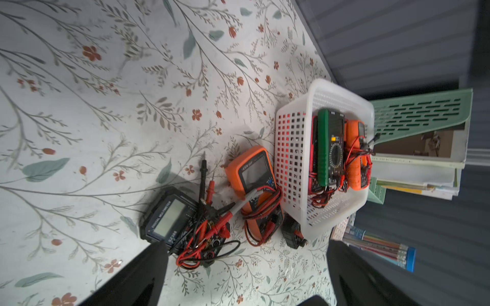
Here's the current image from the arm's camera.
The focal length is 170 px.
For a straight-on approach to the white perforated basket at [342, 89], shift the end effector 0.191 m to the right and 0.040 m up.
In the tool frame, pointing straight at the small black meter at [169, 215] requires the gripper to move down.
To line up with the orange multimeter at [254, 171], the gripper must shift right.
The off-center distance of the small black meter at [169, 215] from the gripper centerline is 0.096 m to the left.
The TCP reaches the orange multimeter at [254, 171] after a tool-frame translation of 0.017 m to the right, 0.072 m down and 0.186 m forward.
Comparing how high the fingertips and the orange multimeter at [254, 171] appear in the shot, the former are lower.
